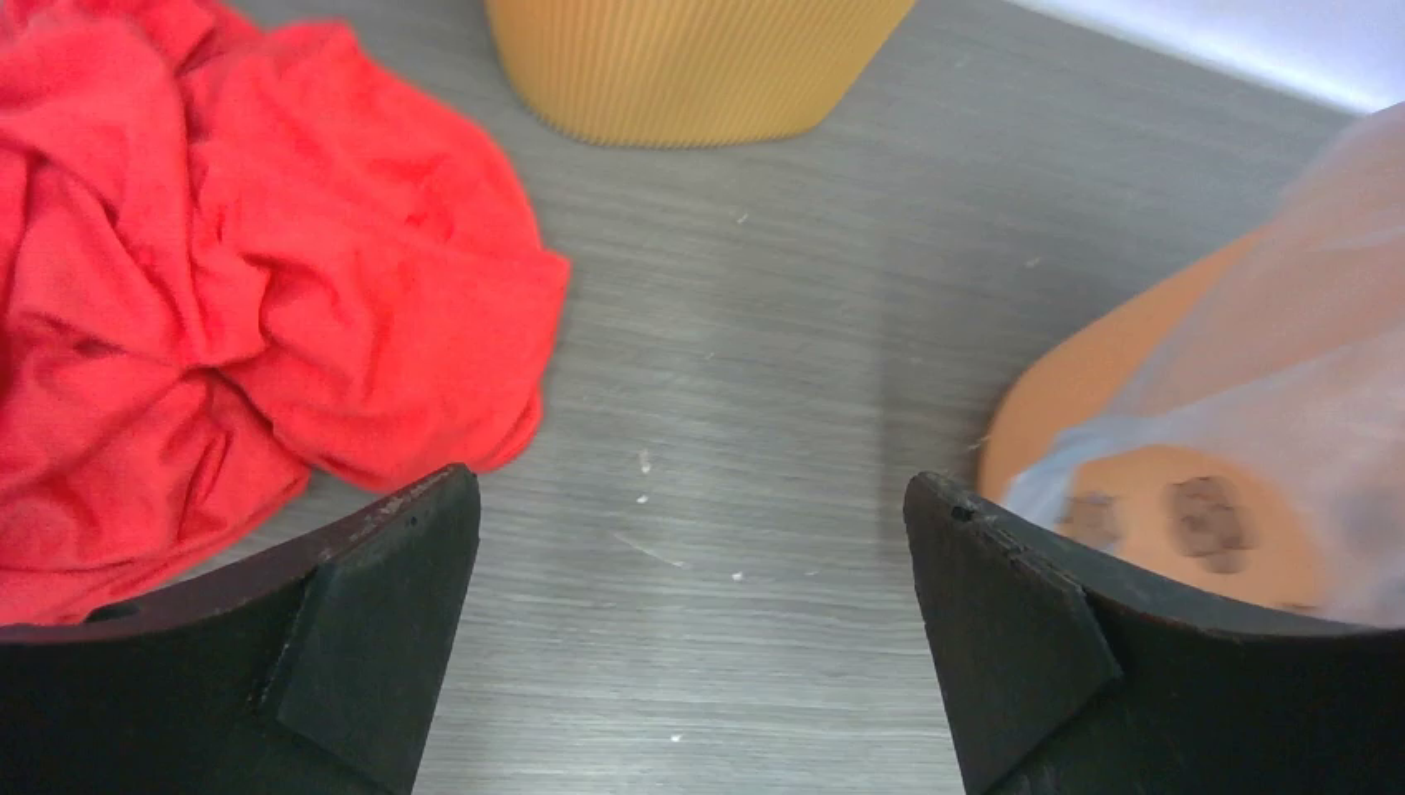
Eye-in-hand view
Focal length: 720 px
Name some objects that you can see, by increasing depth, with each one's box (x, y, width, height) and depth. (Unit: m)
red cloth: [0, 0, 568, 624], 0.255 m
yellow container: [485, 0, 430, 147], 0.323 m

